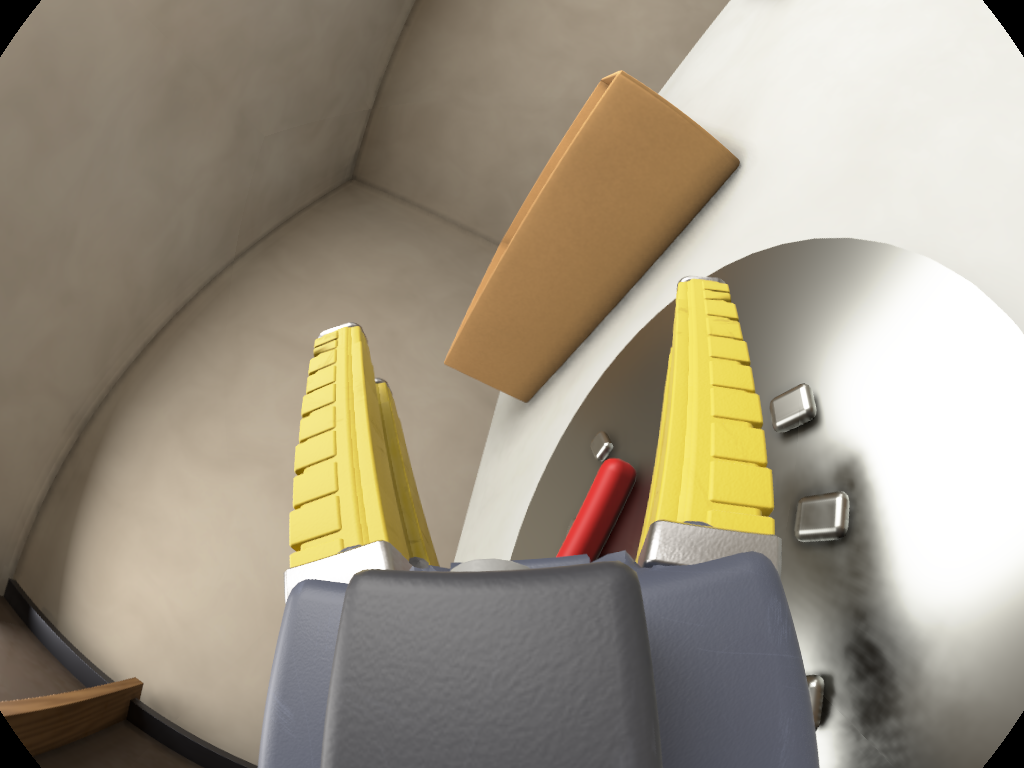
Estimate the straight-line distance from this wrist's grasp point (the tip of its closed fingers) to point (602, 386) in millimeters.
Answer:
238

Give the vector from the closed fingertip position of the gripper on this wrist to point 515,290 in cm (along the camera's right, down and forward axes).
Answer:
(0.2, -13.5, 44.0)

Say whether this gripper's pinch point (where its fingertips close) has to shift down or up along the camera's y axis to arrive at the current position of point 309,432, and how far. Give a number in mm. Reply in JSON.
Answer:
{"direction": "down", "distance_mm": 31}

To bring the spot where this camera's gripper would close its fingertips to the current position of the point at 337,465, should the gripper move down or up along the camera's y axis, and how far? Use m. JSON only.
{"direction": "down", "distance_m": 0.037}

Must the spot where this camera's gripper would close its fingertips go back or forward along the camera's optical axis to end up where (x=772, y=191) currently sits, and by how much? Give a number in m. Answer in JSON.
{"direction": "forward", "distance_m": 0.142}

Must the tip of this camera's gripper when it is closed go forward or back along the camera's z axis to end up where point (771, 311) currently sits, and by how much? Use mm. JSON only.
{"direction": "forward", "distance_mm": 39}

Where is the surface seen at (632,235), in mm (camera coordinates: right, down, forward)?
(173, -213, 476)

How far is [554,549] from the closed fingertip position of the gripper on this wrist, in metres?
0.230

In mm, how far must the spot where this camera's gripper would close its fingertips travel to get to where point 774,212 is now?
336

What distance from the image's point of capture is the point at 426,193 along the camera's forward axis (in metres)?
2.688

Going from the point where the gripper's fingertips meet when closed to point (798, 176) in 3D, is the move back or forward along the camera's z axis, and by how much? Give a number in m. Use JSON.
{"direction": "forward", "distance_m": 0.105}

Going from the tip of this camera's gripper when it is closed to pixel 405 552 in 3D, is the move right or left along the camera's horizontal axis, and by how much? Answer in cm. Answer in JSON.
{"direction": "left", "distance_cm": 2.7}

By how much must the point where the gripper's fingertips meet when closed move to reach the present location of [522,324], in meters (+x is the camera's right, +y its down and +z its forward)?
(0.014, -0.086, 0.489)

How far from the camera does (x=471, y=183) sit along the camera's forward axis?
8.454 feet

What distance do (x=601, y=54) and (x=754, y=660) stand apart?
9.249 feet

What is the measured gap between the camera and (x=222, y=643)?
2.544 feet

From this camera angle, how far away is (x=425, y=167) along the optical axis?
2.516m

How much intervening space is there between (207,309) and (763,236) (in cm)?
219.7

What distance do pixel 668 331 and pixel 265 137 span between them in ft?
7.105

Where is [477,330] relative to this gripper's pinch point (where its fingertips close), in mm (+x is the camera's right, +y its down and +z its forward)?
(-67, -80, 518)
